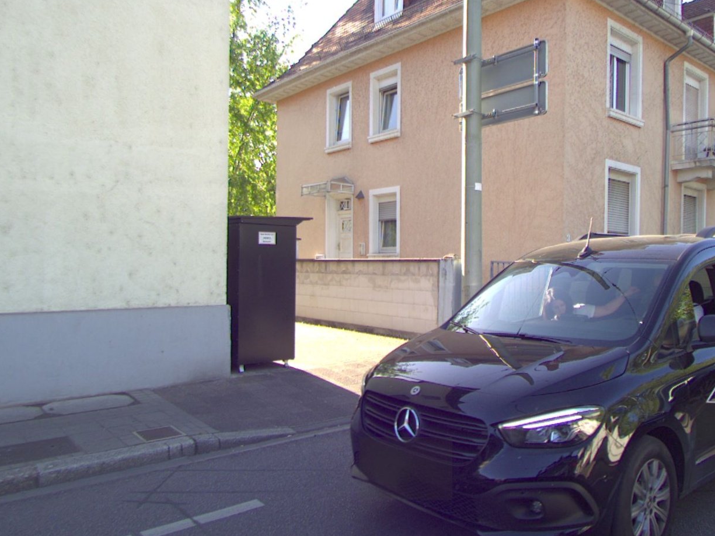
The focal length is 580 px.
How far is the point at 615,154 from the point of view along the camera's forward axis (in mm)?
13305

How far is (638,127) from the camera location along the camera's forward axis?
13.9 metres

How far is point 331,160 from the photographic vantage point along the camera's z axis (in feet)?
60.5

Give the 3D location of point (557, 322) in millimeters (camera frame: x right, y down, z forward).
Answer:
(1415, 375, 4070)

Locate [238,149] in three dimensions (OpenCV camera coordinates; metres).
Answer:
(-6.14, -5.89, 30.03)

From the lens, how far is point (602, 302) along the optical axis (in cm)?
490

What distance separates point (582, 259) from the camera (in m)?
4.14

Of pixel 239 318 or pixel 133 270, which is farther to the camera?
pixel 239 318

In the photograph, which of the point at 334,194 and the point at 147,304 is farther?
the point at 334,194

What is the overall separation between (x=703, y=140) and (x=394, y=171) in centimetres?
919

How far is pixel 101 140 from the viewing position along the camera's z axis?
6350mm

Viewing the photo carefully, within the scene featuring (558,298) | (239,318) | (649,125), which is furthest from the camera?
(649,125)

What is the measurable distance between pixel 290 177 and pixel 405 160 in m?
5.90

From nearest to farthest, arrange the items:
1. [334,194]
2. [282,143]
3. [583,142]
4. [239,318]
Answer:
[239,318]
[583,142]
[334,194]
[282,143]

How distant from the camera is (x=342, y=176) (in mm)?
17683

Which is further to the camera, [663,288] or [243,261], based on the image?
[243,261]

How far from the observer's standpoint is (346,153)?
17.8 m

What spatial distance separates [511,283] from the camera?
468cm

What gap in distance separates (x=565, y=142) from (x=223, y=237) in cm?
798

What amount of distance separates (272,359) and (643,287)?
5.13m

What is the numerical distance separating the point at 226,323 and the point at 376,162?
34.0 feet

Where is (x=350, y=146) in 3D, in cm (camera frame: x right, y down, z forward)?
(-21, -358, 1769)

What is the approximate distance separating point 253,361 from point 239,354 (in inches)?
21.9
